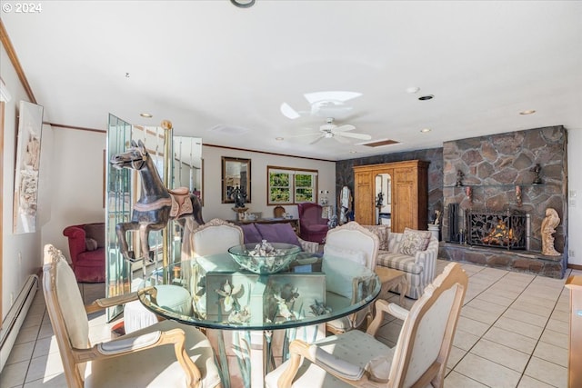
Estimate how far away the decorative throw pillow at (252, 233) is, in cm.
380.5
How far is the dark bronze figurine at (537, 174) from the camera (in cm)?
457.8
